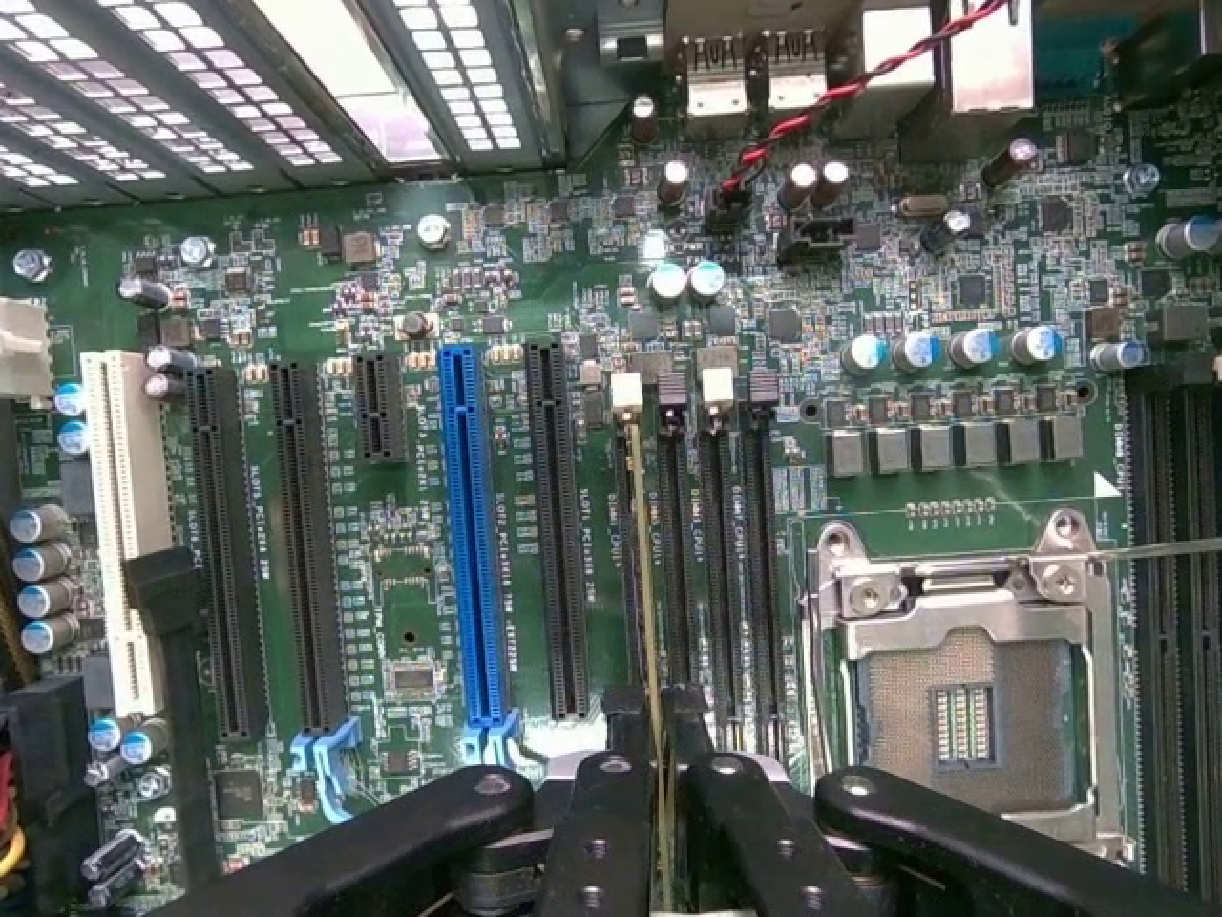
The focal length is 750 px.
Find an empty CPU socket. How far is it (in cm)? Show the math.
Location: (965, 696)
Edges: (850, 688), (1112, 675)
Size in the image = √((1112 - 850)² + (688 - 675)²) = 262 px
Physical size ≈ 6.5 cm
Distance from the camera = focal length · physical size / size in the image = 750 · 6.5 / 262 = 18.6 cm
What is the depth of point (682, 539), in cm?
18.3
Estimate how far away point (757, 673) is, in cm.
18.5
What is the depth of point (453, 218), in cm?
18.4
